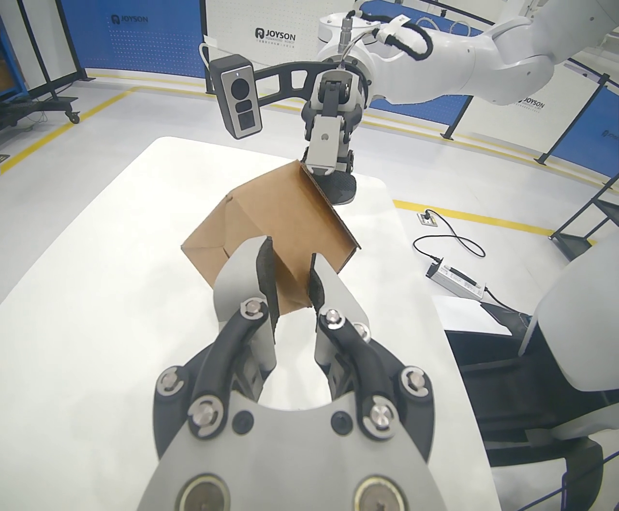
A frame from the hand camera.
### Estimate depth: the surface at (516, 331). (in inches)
25.3 inches

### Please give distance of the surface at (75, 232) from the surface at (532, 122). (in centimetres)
428.7 centimetres

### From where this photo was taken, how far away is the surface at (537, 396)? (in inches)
19.6 inches

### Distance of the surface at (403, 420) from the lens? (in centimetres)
6.3 centimetres

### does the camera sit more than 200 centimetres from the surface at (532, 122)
yep

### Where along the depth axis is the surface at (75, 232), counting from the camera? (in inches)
13.2 inches

